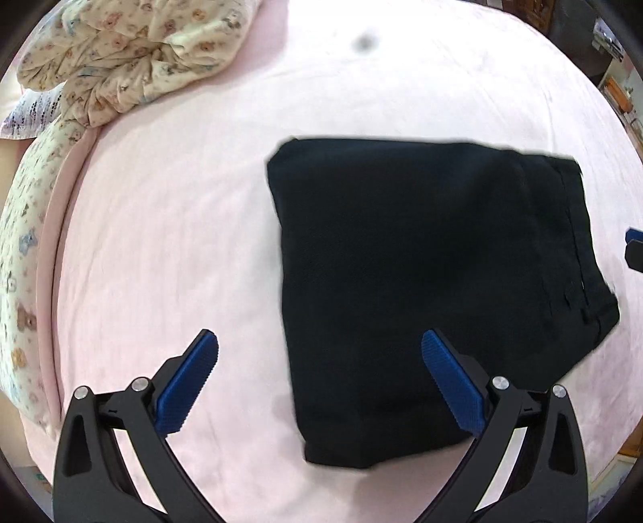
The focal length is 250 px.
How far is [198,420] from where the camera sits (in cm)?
14.4

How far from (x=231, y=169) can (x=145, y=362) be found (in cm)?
19.2

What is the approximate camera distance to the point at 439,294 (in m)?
0.125

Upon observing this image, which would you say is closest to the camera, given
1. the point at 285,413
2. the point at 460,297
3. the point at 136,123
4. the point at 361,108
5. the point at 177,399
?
the point at 177,399

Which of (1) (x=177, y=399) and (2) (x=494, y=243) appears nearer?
(1) (x=177, y=399)

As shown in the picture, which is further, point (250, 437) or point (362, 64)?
point (362, 64)

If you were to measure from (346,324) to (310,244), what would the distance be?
0.155 ft

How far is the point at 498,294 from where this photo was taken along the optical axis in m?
0.116

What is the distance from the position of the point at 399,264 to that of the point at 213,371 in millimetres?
148

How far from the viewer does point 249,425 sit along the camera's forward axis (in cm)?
14.3

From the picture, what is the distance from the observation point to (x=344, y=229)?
13.4 centimetres

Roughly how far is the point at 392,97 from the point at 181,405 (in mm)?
313

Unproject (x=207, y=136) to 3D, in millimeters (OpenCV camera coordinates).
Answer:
(-126, -141, 226)

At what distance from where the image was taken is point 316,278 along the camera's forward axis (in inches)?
5.31

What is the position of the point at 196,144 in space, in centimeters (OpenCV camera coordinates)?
(-13.8, -13.1, 22.4)

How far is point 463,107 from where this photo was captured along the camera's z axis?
0.702 feet

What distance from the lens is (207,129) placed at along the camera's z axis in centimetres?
23.0

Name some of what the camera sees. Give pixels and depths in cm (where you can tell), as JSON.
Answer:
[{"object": "crumpled cream bear-print quilt", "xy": [133, 52]}, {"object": "folded black pants", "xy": [422, 282], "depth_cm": 12.7}]
